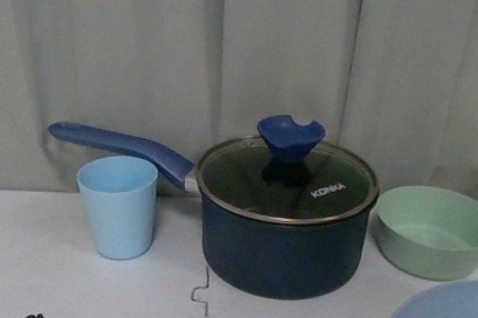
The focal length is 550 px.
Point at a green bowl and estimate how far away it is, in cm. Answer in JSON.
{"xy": [436, 232], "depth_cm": 60.0}
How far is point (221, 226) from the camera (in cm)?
49.6
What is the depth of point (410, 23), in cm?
51.0
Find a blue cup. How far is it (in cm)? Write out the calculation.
Pixel: (128, 177)
Edge pixels: (117, 156), (117, 259)
Apparent size = 259 - 156 = 103 px
Real size ≈ 10.4 cm
Depth = focal length · real size / apparent size = 550 · 10.4 / 103 = 55.5 cm
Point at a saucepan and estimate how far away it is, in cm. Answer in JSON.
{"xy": [259, 217], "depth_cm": 45.8}
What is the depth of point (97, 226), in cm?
53.0
